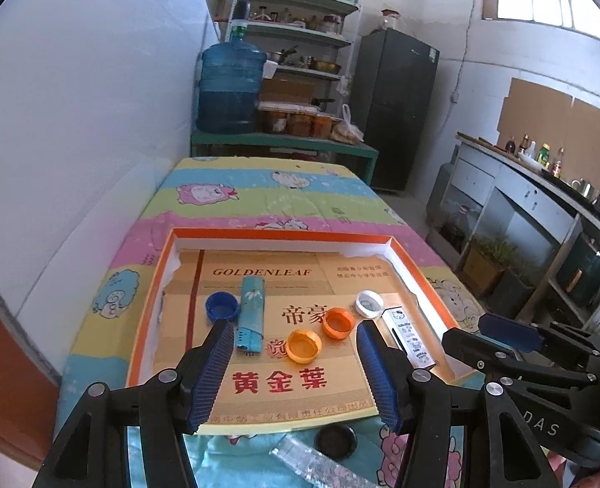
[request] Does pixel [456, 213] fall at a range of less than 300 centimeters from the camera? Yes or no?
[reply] yes
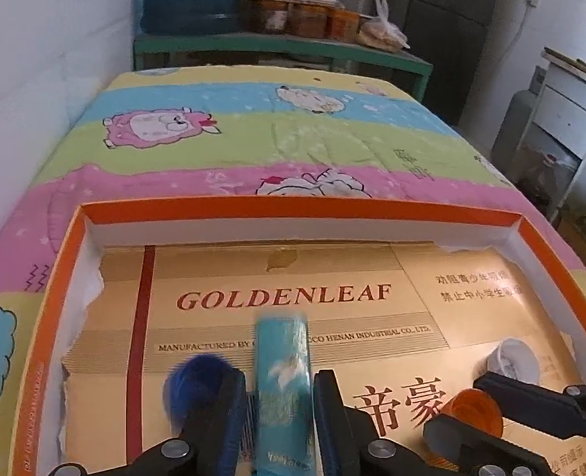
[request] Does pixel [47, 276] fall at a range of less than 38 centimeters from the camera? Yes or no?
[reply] yes
